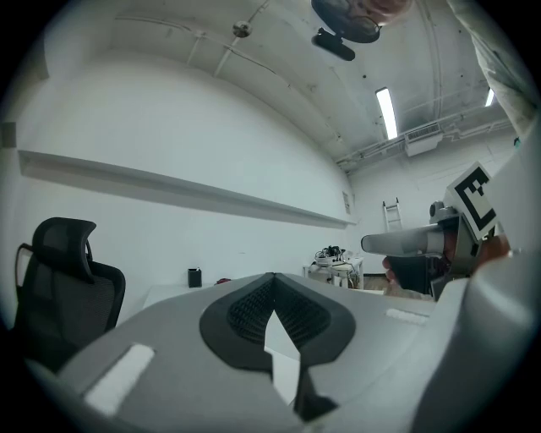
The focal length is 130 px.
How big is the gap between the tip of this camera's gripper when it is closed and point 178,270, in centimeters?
225.8

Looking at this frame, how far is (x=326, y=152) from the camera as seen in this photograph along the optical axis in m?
5.910

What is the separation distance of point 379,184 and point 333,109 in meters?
5.217

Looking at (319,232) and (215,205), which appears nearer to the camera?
(215,205)

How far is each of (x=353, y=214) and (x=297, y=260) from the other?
5.373 m

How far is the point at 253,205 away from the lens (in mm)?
2765

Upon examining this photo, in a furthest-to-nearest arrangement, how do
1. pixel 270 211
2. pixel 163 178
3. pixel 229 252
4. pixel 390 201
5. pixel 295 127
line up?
pixel 390 201, pixel 295 127, pixel 270 211, pixel 229 252, pixel 163 178

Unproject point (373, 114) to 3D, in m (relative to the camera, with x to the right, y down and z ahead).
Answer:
(4.006, -4.276, 3.853)

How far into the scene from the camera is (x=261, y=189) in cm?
270.0

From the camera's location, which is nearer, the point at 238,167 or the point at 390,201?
the point at 238,167

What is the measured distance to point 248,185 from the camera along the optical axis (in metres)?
2.486

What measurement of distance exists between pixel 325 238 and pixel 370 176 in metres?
5.672

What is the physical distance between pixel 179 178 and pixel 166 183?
0.314 m

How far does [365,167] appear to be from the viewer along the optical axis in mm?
7102

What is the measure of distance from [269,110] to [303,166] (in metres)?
2.230

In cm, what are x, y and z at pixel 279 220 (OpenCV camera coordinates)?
(-0.3, 15.5, 320.4)

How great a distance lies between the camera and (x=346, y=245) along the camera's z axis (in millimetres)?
5936

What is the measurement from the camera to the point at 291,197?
3301mm

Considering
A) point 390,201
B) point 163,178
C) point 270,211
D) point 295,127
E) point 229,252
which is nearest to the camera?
point 163,178

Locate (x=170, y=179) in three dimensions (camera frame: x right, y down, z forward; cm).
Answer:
(-170.2, -53.8, 159.1)

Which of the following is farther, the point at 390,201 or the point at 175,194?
the point at 390,201

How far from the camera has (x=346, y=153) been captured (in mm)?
5934

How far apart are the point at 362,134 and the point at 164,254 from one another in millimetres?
8094

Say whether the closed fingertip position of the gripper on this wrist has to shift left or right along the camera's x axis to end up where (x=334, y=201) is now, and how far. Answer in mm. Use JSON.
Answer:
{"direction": "right", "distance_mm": 2348}

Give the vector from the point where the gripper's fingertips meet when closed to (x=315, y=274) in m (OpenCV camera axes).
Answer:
(1.097, 1.796, 3.496)

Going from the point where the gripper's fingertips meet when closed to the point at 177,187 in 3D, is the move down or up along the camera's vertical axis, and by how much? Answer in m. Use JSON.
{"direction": "up", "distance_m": 0.508}

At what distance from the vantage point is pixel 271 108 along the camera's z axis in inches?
142.43
